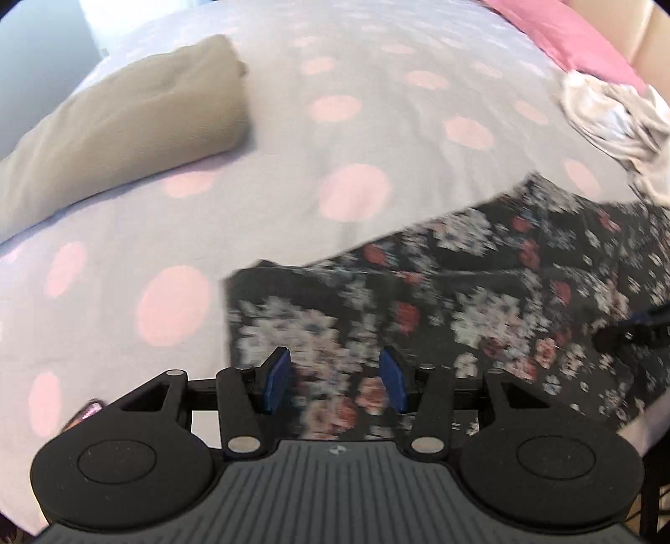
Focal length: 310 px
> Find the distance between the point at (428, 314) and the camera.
It's roughly 20 cm from the lens.
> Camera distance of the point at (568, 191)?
29 cm.
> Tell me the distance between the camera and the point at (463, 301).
20 cm or so.
